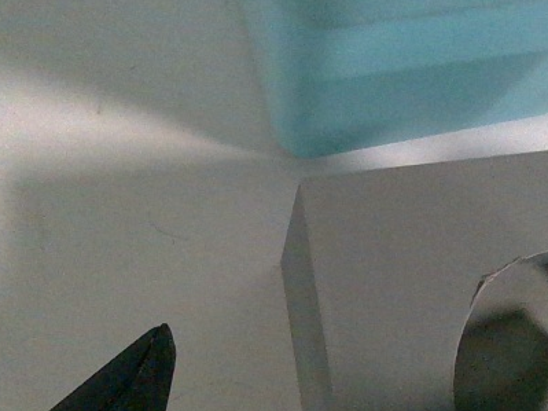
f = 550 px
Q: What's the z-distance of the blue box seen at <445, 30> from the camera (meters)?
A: around 0.108 meters
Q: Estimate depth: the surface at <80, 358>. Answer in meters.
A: around 0.164 meters
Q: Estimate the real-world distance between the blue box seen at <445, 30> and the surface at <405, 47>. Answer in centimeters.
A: around 0.9 centimeters
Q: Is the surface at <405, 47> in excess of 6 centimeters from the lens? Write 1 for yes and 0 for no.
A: 1
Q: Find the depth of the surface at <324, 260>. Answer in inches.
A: around 3.7 inches
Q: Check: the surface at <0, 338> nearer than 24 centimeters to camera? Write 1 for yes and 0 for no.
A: 1
